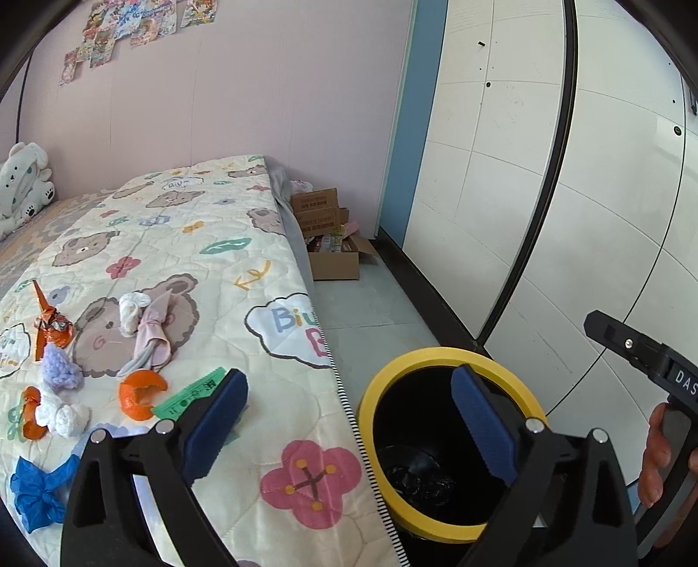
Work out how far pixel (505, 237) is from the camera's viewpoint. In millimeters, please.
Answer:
757 mm
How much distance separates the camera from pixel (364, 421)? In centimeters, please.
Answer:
26.2 cm
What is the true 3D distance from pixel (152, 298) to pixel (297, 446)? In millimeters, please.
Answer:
308 mm
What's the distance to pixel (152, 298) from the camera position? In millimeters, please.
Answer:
327 mm
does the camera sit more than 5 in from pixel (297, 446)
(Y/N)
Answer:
Y
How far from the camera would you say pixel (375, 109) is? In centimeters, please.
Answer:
131.3 cm
